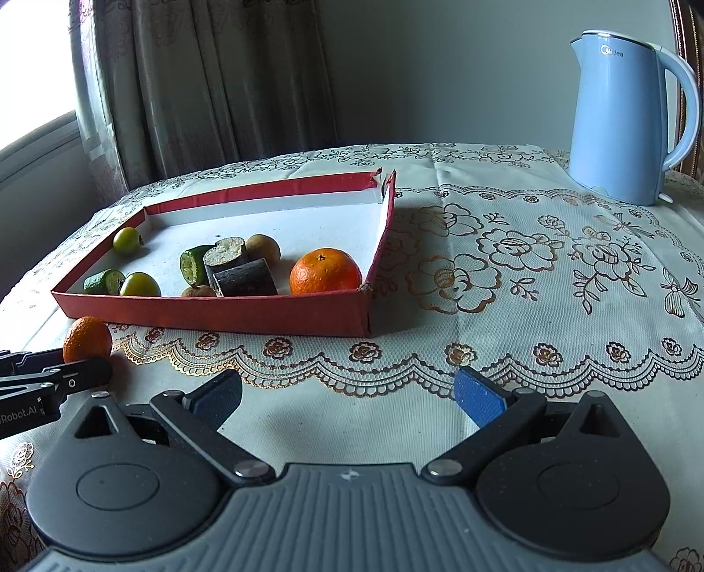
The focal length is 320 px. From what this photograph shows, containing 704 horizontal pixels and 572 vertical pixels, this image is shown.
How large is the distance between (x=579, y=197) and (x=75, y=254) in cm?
71.5

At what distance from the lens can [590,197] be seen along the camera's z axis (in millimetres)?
313

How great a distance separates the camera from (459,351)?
0.17 meters

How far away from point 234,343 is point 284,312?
0.151 ft

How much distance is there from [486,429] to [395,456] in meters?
0.07

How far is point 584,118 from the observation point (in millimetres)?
311

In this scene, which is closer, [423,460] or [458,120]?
[423,460]

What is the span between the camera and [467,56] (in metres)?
0.78

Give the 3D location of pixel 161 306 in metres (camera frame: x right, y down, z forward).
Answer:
(-0.124, 0.009, 0.195)

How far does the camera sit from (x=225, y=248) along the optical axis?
9.31 inches

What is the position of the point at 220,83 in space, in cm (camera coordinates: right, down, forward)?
(-36.8, -60.2, 75.6)

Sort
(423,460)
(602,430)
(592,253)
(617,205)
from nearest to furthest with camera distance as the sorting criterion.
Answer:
(602,430), (423,460), (592,253), (617,205)

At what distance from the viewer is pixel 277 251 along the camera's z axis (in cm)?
25.3

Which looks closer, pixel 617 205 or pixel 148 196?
pixel 617 205

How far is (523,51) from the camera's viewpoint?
0.66m

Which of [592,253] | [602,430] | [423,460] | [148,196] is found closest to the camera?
[602,430]

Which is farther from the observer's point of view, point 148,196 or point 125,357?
point 148,196

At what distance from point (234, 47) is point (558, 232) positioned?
38.39 inches

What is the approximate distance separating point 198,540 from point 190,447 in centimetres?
3.1

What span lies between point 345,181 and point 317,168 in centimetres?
17.2

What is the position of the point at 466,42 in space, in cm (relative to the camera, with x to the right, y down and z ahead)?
(36.4, -77.0, 75.0)

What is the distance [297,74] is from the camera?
3.310 feet

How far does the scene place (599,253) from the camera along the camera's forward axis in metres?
0.22
